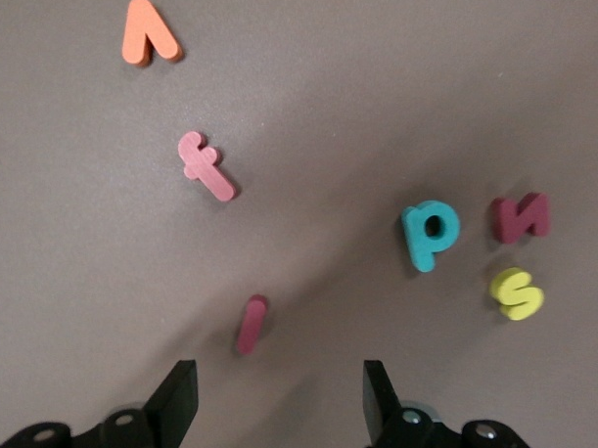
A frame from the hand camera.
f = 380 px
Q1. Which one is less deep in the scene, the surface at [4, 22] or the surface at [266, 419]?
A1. Between the surface at [4, 22] and the surface at [266, 419], the one closer to the camera is the surface at [4, 22].

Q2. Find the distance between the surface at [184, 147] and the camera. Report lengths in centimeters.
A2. The photo places the surface at [184, 147] at a depth of 16.5 cm.

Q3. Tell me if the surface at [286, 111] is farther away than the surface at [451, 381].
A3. No

